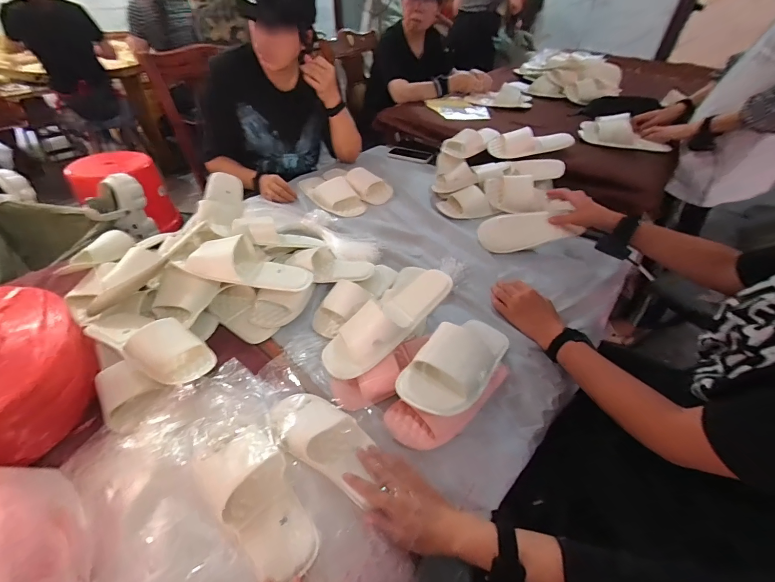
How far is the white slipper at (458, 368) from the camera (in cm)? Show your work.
Opposite edges: (481, 321), (423, 411)
Real size across the line of sight ≈ 16.8 cm
Size in the image = √((481 - 423)² + (411 - 321)²) = 107 px
Focal length ≈ 350 px
Distance from the camera = focal length × real size / size in the image = 350 × 16.8 / 107 = 55.0 cm
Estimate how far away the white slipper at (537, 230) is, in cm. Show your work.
Opposite edges: (483, 247), (580, 227)
Real size across the line of sight ≈ 25.4 cm
Size in the image = √((580 - 483)² + (247 - 227)²) = 99 px
Distance from the camera = focal length × real size / size in the image = 350 × 25.4 / 99 = 89.8 cm
